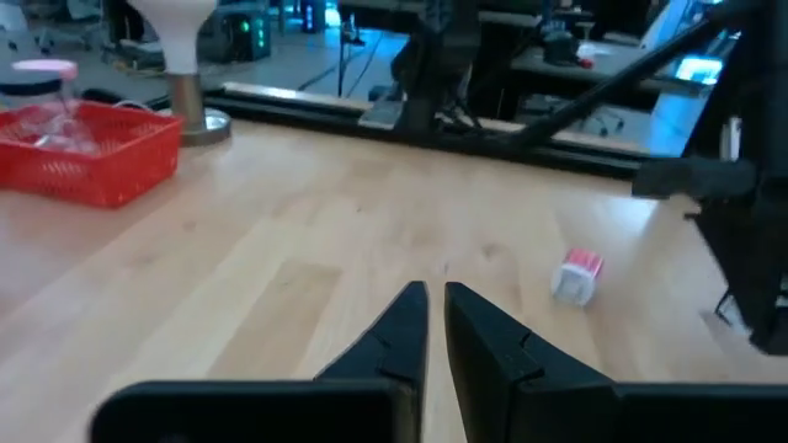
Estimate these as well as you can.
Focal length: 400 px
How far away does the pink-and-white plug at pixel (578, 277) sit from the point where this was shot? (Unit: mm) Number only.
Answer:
291
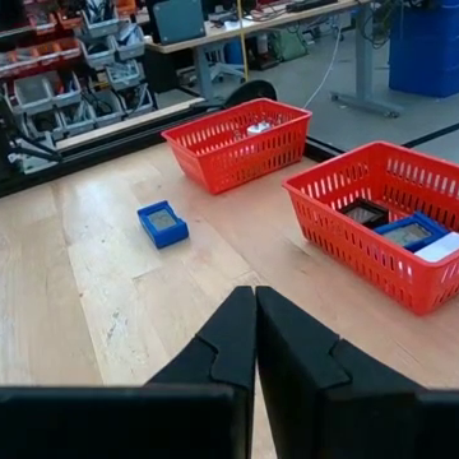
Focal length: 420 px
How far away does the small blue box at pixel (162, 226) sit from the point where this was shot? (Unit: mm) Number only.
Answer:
416
